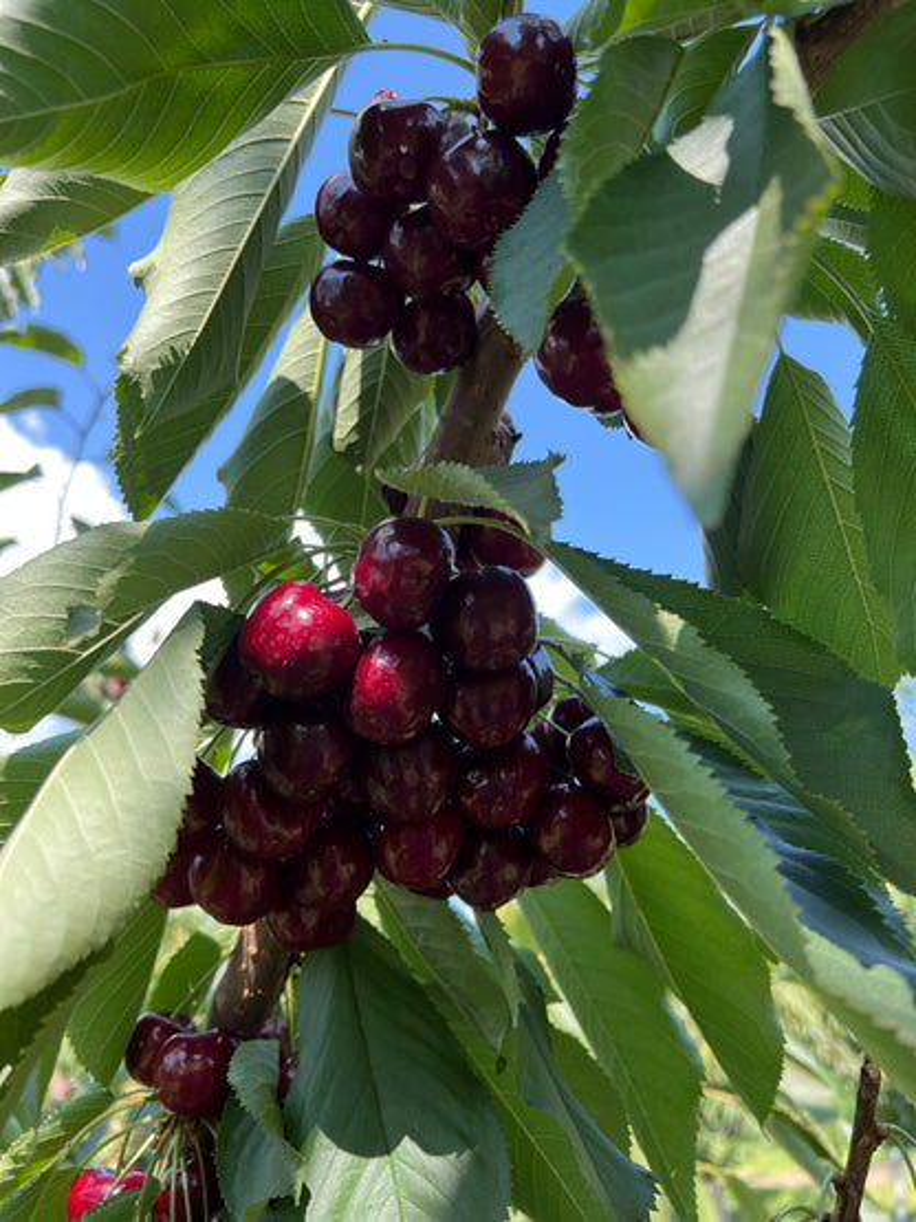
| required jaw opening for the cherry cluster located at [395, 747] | 10.5 cm. |
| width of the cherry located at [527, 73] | 2.1 cm. |
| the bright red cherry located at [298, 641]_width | 2.5 cm. |
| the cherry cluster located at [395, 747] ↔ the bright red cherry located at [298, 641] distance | 3.4 cm. |
